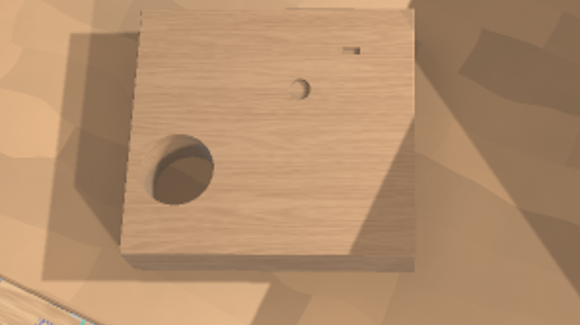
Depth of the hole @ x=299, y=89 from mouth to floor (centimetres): 0.4 centimetres
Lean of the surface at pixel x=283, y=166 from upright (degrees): 90°
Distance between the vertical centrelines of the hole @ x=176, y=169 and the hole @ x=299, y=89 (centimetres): 10.5 centimetres
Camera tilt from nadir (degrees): 19°
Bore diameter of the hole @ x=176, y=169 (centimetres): 5.3 centimetres
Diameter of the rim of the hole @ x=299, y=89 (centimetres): 1.6 centimetres
